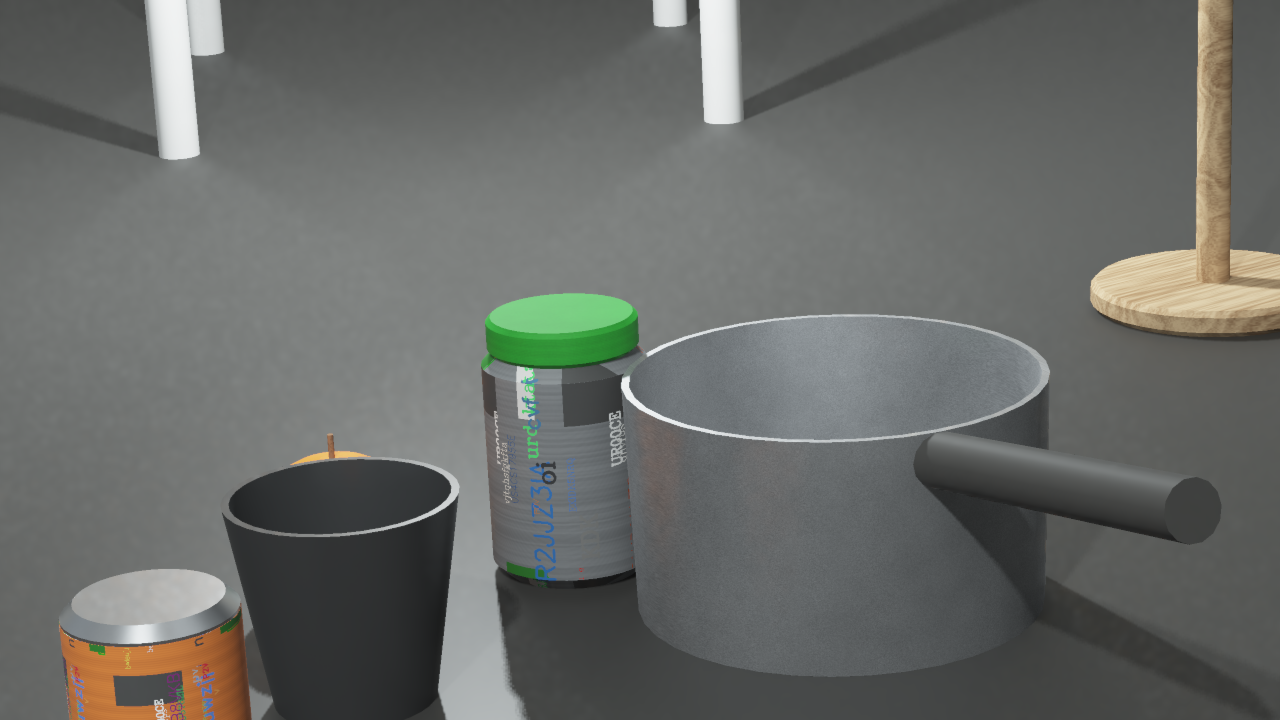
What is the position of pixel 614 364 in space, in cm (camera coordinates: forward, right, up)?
(120.7, -1.0, -0.2)

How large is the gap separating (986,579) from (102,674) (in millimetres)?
404

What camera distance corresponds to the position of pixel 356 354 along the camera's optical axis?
157.0cm

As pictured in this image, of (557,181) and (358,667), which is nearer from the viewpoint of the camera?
(358,667)

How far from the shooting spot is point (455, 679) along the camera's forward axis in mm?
1143

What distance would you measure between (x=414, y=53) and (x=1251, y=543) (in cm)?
125.1

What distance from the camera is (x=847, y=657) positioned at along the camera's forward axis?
44.33 inches

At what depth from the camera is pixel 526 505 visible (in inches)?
47.93

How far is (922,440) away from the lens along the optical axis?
1.103m

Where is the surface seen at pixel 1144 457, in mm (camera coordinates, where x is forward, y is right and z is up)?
(1354, 230, -45)

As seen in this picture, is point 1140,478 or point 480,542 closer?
point 1140,478

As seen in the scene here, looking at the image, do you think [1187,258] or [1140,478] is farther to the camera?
[1187,258]

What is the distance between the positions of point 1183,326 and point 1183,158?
0.401 meters

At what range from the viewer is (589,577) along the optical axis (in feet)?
4.010

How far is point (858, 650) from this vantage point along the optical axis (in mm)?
1125

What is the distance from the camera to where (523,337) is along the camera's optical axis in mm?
1198

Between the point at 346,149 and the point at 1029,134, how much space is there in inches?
18.40
